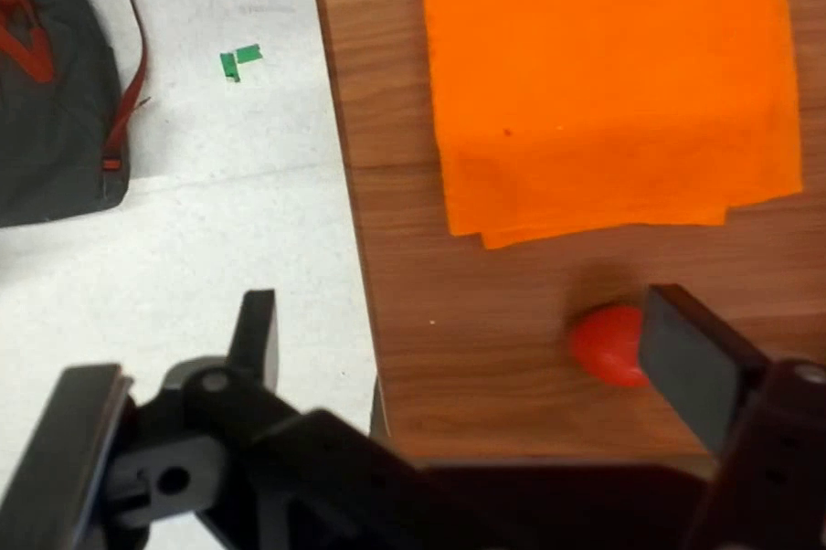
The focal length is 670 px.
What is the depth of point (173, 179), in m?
1.190
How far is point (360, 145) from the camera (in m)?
0.365
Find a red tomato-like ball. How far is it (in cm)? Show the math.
Pixel: (603, 336)
Edges: (603, 308), (611, 384)
Size in pixels = √((611 - 603)² + (384 - 308)²) = 76 px
Physical size ≈ 4.1 cm
Distance = focal length · physical size / size in pixels = 670 · 4.1 / 76 = 36.1 cm
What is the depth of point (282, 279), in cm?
122.3
